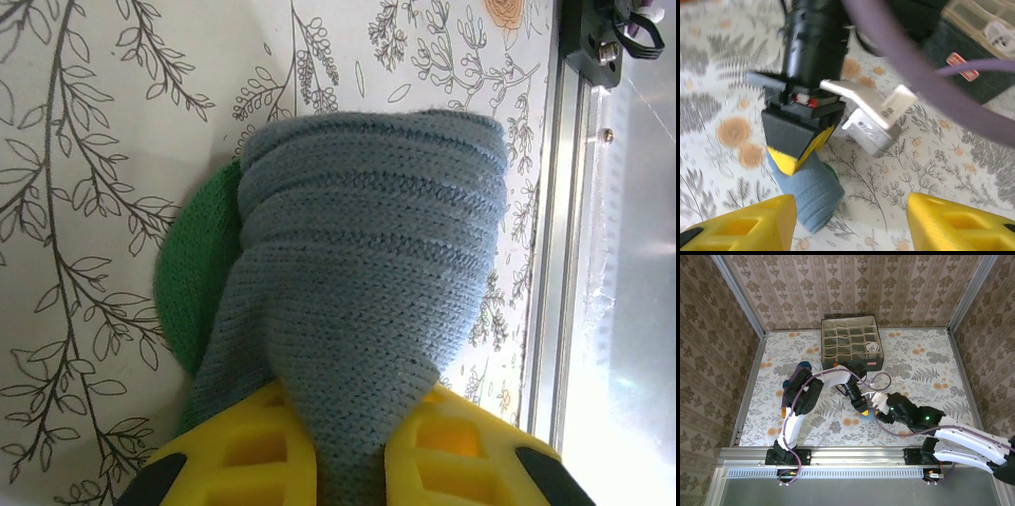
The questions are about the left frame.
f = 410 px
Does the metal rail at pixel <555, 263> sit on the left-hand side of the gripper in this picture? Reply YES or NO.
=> NO.
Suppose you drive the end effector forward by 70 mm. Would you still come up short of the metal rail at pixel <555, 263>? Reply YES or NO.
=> YES.
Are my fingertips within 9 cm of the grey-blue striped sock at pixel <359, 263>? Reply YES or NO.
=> YES.
